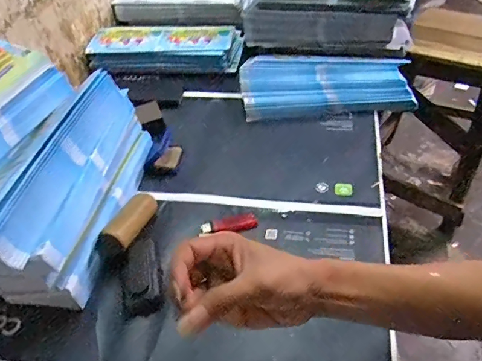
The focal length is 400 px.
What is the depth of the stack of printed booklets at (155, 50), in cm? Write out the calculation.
Opposite edges: (85, 50), (243, 50)
Real span ≈ 34.6 cm
Span in pixels = 243 - 85 = 158 px
Distance = focal length · real span / span in pixels = 400 · 34.6 / 158 = 87.6 cm
